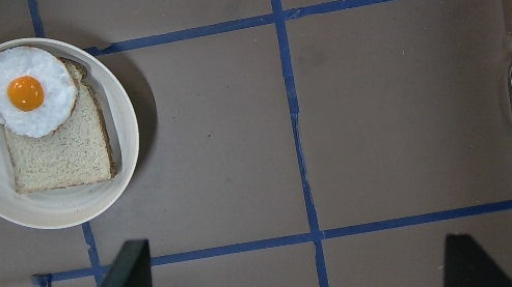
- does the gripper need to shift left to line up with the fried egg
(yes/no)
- yes
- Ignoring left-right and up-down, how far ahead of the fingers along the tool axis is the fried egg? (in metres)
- approximately 0.317 m
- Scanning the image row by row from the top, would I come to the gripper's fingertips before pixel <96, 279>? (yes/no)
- yes
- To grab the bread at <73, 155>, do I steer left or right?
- left
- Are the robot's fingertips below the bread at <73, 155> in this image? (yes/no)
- yes
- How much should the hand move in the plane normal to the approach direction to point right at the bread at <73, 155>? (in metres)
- 0.204 m to the left; 0.064 m down
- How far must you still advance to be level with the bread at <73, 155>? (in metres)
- approximately 0.331 m
